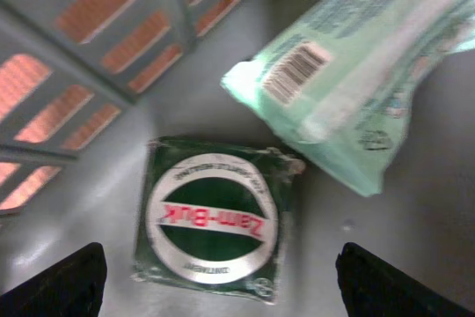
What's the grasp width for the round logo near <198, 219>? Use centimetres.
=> 5.6
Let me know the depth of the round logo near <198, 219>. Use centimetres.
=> 12.3
